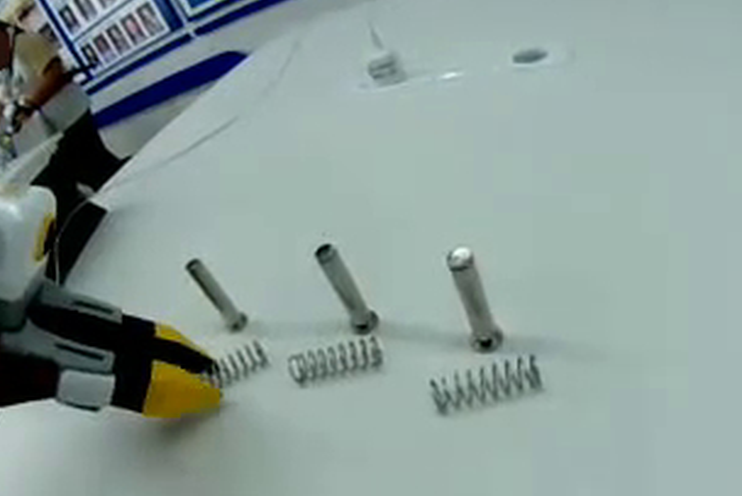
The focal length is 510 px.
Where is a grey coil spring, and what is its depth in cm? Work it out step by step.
Position in the image: (508, 379)
Edges: (433, 399), (538, 369)
Size in pixels = √((538 − 433)² + (399 − 369)²) = 109 px
True size ≈ 5.2 cm
Depth = focal length × true size ÷ size in pixels = 510 × 5.2 ÷ 109 = 24.3 cm
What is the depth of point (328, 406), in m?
0.268
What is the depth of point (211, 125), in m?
0.766
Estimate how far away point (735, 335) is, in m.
0.190
